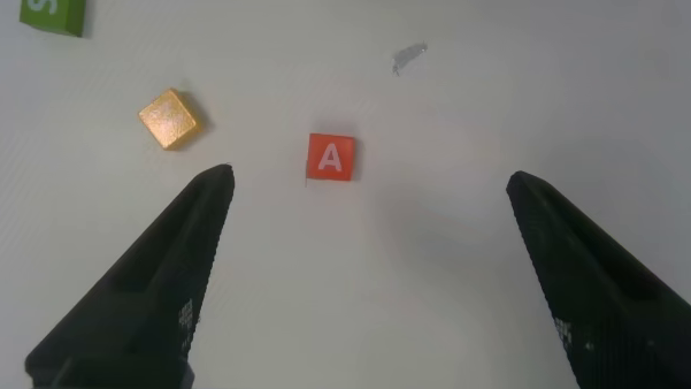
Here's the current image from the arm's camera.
(1) Find the depth of the tile at pixel (329, 158).
Solution: Its depth is about 9.7 inches.
(2) Next, the distance between the point at (335, 378) and the tile at pixel (329, 158).
Solution: 6.3 inches
(3) Farther one, the point at (639, 311) or the point at (247, 254)?
Solution: I'd go with the point at (247, 254).
(4) From this vantage point, how far off is the point at (335, 378)?
Solution: Roughly 10.7 inches.
(5) Say the depth of the point at (20, 273).
Solution: Close to 10.1 inches.
